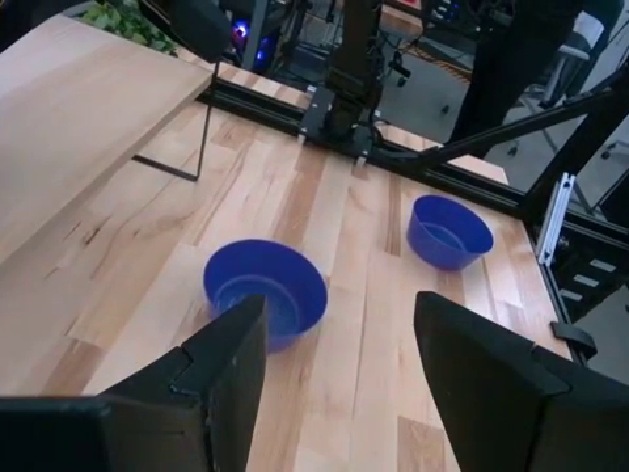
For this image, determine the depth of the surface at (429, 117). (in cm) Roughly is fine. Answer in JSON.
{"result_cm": 344}
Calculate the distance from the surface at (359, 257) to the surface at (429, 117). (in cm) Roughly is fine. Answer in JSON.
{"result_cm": 317}
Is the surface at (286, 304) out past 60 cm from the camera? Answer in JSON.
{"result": false}
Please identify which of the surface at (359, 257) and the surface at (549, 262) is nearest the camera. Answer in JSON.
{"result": "surface at (359, 257)"}
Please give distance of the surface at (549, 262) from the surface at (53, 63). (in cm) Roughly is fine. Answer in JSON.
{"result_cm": 72}
